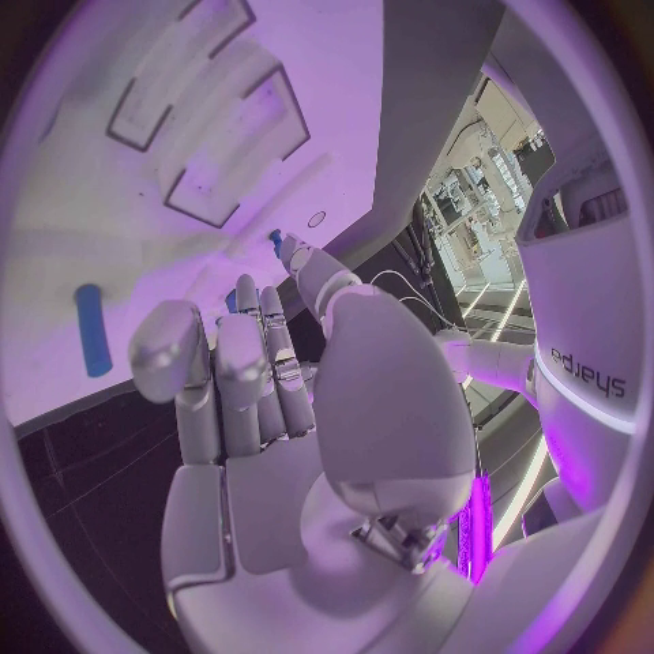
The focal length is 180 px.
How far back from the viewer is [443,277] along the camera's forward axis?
1.251m

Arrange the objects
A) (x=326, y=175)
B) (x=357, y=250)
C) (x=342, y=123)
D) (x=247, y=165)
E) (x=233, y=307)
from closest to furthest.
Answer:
(x=247, y=165)
(x=342, y=123)
(x=326, y=175)
(x=233, y=307)
(x=357, y=250)

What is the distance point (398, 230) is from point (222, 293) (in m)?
0.590

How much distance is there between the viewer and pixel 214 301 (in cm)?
19.7

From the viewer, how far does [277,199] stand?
0.128 metres

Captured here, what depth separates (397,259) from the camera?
676 millimetres

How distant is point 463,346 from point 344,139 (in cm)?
49.1

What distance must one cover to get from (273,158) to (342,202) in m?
0.137

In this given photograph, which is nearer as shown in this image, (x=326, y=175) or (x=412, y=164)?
(x=326, y=175)

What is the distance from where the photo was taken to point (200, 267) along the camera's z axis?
0.137 meters

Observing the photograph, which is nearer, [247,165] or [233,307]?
[247,165]

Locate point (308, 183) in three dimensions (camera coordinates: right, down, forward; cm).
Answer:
(-1.0, -9.4, 13.4)

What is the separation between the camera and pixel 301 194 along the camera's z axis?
140 millimetres

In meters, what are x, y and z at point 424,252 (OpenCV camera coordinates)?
(0.405, -0.227, 0.628)

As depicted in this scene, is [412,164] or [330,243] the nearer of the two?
[412,164]

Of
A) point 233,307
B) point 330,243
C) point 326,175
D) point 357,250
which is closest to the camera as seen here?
point 326,175

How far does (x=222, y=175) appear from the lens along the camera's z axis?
0.226 ft

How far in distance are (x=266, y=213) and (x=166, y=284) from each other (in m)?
0.096

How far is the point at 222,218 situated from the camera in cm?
9.0

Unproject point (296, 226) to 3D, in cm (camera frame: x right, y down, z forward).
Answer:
(-2.5, -8.2, 17.9)

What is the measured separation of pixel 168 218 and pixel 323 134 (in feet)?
0.353

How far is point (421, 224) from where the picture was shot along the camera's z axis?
58.3cm
